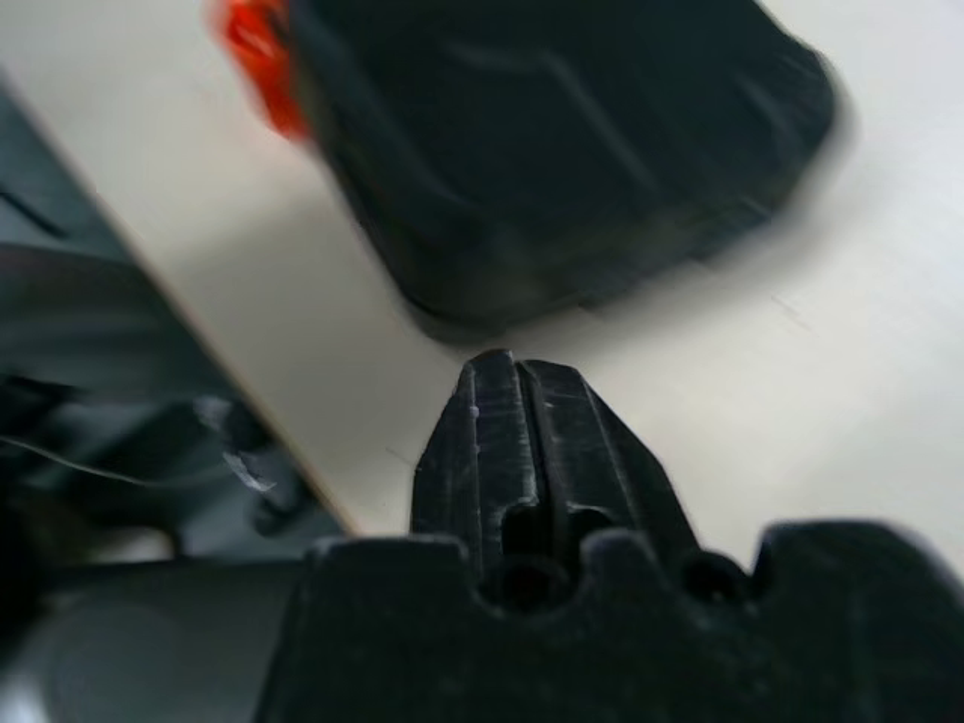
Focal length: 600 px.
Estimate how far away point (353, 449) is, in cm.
18.8
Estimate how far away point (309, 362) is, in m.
0.20
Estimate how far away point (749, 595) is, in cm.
6.1
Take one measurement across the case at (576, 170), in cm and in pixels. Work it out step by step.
True size ≈ 15.1 cm
Edge pixels: (332, 170), (805, 170)
Size in pixels = 805 - 332 = 473 px
